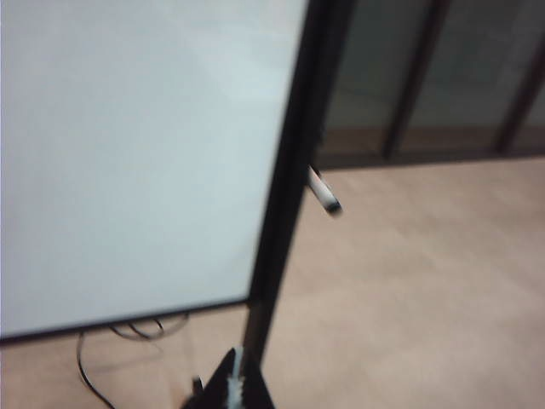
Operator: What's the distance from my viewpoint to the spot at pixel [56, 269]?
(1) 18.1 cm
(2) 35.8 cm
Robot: (2) 35.8 cm
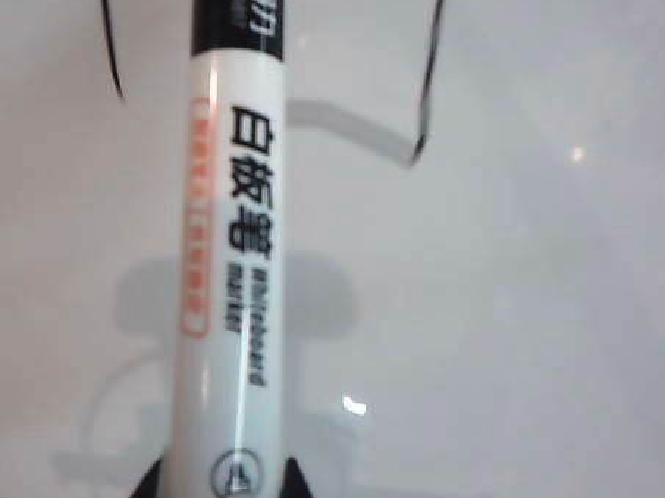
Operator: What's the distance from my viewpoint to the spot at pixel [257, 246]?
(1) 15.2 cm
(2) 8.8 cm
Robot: (2) 8.8 cm
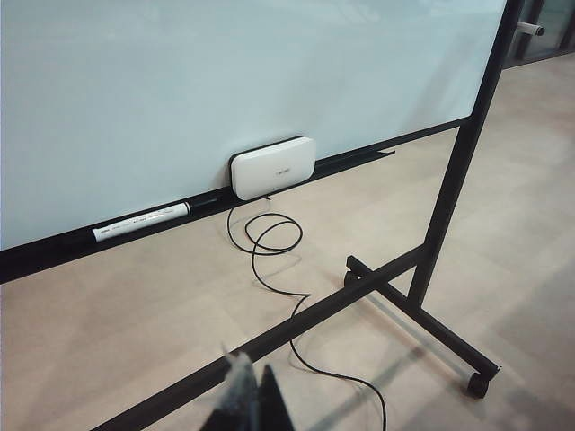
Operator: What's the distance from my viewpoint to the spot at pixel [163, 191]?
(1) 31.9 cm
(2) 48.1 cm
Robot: (2) 48.1 cm
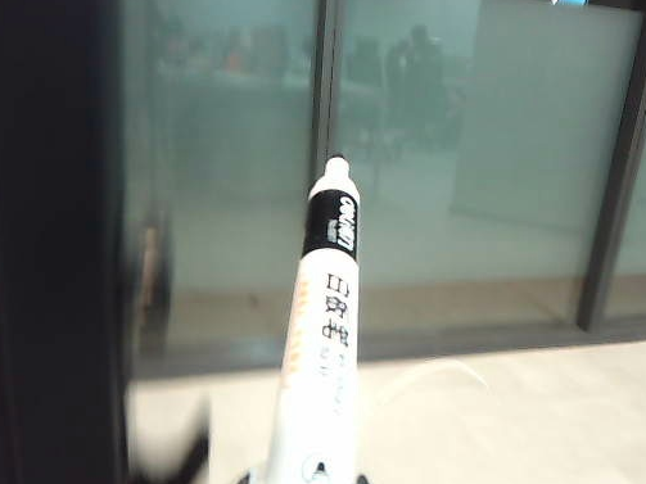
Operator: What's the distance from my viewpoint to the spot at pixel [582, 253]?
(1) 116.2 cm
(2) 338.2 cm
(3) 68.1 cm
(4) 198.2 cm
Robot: (4) 198.2 cm
